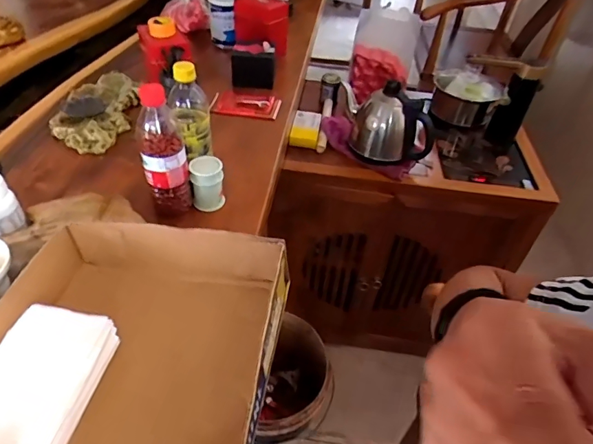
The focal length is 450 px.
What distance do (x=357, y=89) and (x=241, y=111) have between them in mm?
314

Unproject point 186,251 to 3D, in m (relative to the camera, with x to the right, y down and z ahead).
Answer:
(-0.130, 0.035, 0.526)

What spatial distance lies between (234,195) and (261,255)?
0.897ft

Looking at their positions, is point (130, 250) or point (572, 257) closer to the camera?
point (130, 250)

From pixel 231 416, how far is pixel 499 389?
1.019ft

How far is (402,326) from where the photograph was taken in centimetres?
135.0

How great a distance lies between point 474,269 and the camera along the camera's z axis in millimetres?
471

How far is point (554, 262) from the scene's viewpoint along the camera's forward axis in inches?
75.82

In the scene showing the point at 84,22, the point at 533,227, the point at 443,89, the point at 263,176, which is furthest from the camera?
the point at 84,22

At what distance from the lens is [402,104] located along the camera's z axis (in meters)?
0.904

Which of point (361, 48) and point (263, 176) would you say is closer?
point (263, 176)

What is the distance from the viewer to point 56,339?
0.444 m

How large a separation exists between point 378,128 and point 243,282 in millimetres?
538

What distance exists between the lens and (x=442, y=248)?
41.84 inches

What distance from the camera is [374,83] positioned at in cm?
107.4

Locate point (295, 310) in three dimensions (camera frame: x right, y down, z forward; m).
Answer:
(-0.003, 0.263, 1.324)

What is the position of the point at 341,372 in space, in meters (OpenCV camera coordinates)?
(0.136, 0.454, 1.345)

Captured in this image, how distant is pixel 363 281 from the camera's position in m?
1.169

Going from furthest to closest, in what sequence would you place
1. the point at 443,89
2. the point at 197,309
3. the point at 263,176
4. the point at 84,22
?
the point at 84,22, the point at 443,89, the point at 263,176, the point at 197,309

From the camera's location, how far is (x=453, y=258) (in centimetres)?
108.4

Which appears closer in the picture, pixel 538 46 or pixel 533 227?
pixel 533 227

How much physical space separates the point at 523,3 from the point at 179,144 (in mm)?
1785

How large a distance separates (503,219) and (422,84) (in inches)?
37.48
